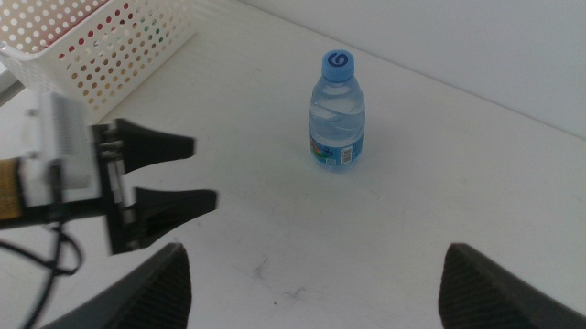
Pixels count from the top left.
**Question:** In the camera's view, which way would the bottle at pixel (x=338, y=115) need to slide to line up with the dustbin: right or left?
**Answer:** Left

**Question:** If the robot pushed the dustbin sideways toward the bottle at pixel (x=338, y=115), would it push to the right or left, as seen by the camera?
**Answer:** Right

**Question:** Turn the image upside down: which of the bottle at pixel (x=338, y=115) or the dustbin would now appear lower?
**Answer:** The dustbin

